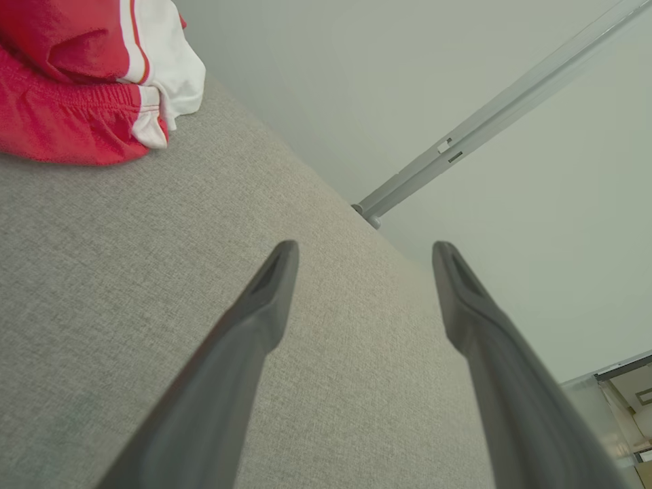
What depth does the camera see point (643, 90) at in inches? Digits only.
22.3
Give the 3D distance separating point (398, 149) and point (112, 161). Answer in inches. Digits only.
23.9
Tell me the distance from the viewpoint to point (373, 338). Answer in inches. Digits only.
12.6
Point (415, 407) — depth in inches? Digits only.
12.2
From the viewpoint of this shot, is point (117, 212) under 11 in away?
yep
Depth to point (111, 418), please. Answer in inches. Digits only.
6.3
Is point (112, 161) nearer the camera than point (398, 149), or is it the reverse?
point (112, 161)
